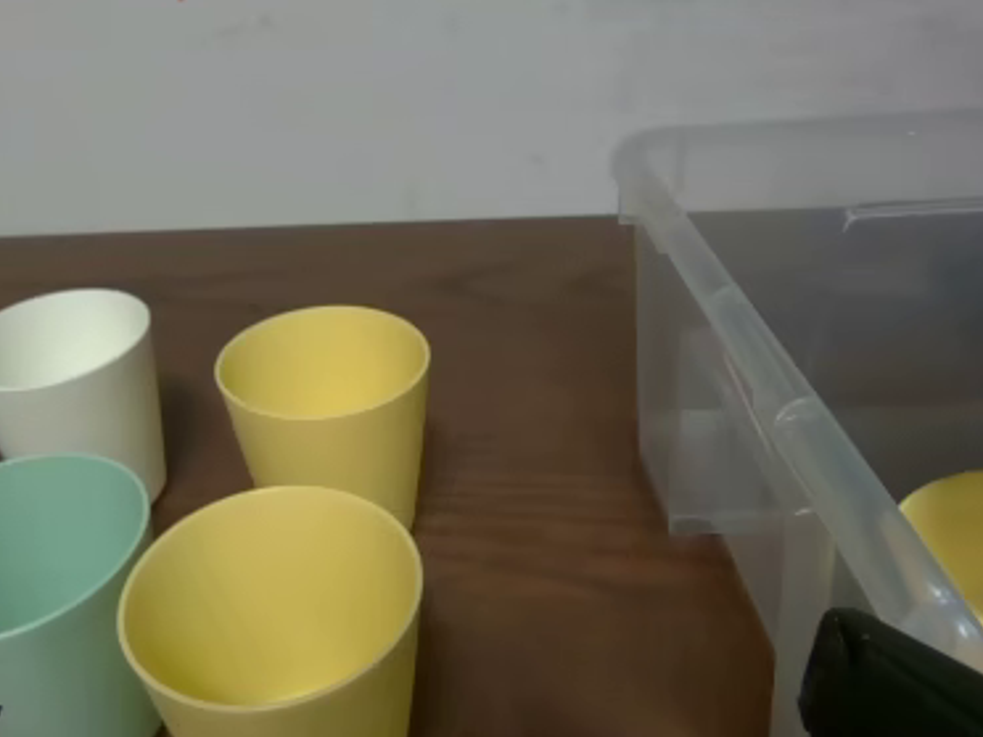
My fingers vs the yellow cup @ (270, 598): how far apart, left to right?
Left by 3.3 cm.
how far ahead of the gripper tips is the yellow cup @ (270, 598) along its axis
Approx. 13.5 cm.
